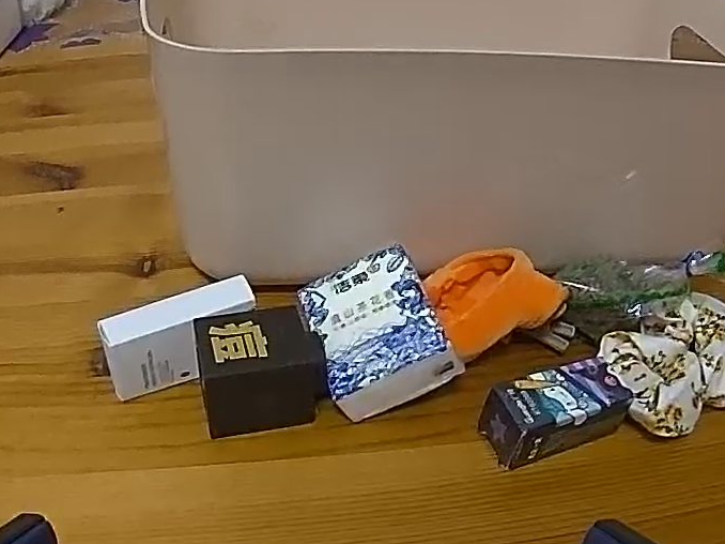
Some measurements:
Prompt: Given that the small dark printed box at (264,365) won't move, must the orange cloth at (495,293) go left or right to reach it?
Response: left

Prompt: Is the small dark printed box at (264,365) too wide to fit in a gripper that opens to 3 centimetres? Reply YES or NO.
Response: YES

